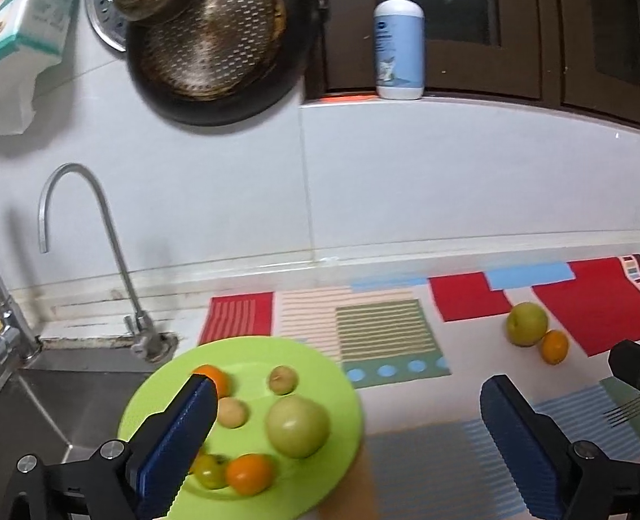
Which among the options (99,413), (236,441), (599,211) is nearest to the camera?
(236,441)

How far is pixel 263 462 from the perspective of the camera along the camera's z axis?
22.2cm

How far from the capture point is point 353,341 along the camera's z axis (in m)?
0.38

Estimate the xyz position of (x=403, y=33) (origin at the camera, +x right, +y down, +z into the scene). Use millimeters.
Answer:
(94, -275, 345)

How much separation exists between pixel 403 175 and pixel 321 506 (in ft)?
1.23

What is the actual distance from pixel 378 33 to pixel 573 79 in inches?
13.81

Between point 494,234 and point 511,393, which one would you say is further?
point 494,234

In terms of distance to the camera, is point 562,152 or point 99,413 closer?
point 99,413

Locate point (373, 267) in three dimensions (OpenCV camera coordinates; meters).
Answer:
(0.072, 0.009, 0.462)

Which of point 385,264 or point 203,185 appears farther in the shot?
point 385,264

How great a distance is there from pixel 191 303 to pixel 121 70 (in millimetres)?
339

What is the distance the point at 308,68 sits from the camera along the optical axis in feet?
1.38

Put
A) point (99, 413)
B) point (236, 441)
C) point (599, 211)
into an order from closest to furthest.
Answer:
point (236, 441)
point (99, 413)
point (599, 211)

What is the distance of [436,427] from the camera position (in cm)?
26.3

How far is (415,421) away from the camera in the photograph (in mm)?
273

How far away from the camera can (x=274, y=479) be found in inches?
8.92

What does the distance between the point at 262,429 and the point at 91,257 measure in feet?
1.27

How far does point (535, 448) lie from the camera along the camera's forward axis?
6.4 centimetres

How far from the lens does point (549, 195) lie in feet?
1.42

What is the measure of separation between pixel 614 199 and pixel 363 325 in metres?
0.49

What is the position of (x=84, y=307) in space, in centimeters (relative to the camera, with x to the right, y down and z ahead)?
(-39.2, 7.0, 47.6)

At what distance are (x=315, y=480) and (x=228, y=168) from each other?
1.162ft

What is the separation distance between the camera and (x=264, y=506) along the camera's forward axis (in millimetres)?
199
